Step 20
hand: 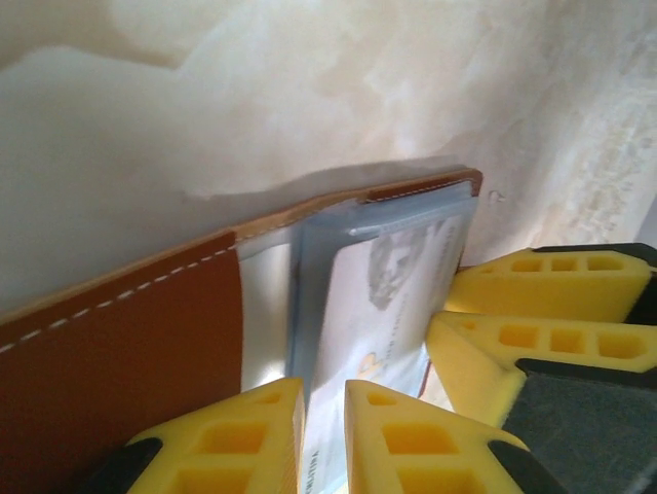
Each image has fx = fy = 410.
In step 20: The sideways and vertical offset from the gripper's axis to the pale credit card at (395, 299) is 1.9 cm right and 1.1 cm up.
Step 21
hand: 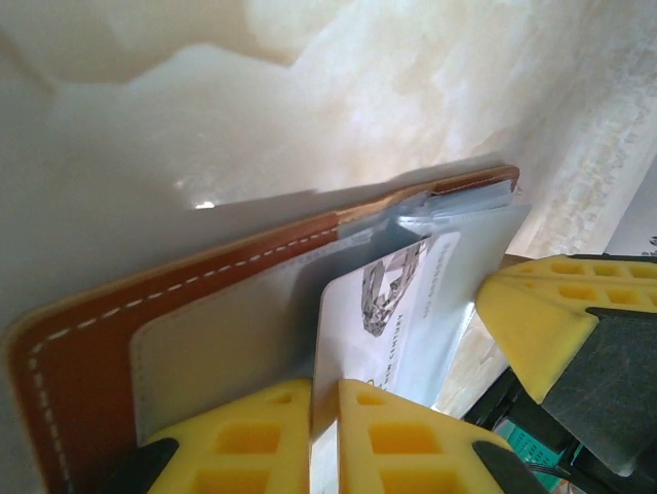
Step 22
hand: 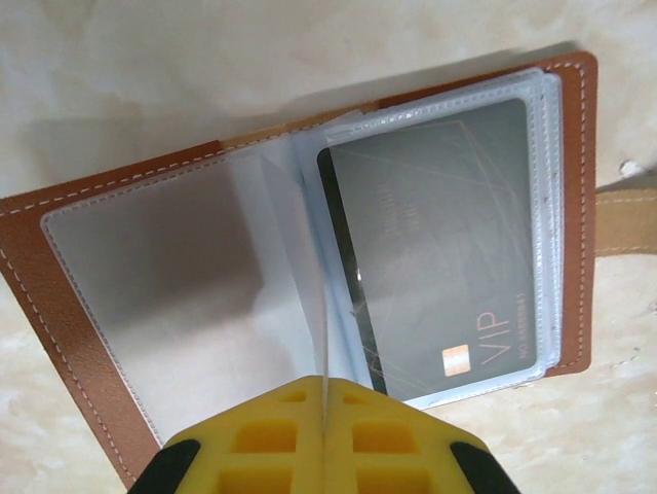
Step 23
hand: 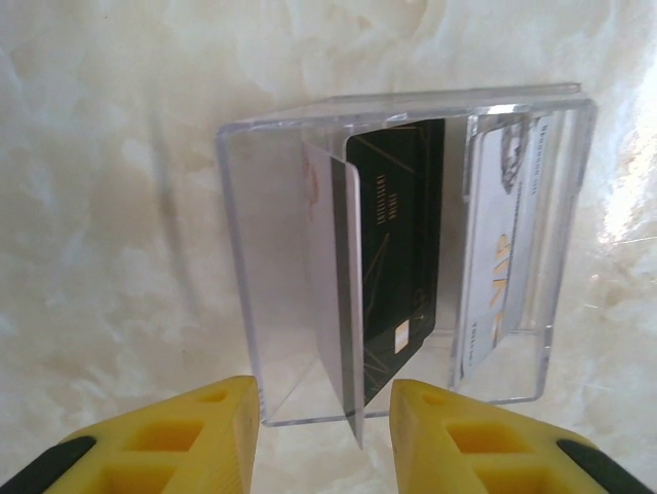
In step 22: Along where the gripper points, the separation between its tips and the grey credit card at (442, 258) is 3.3 cm.
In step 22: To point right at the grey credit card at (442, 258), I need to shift 3.3 cm right and 2.0 cm up.
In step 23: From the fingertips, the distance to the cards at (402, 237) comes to 6.8 cm.
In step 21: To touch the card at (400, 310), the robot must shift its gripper 2.0 cm right, 1.0 cm up and 2.1 cm forward.
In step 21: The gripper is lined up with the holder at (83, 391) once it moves 3.5 cm left and 2.8 cm up.
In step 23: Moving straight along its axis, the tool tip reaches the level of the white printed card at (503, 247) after 5.7 cm.
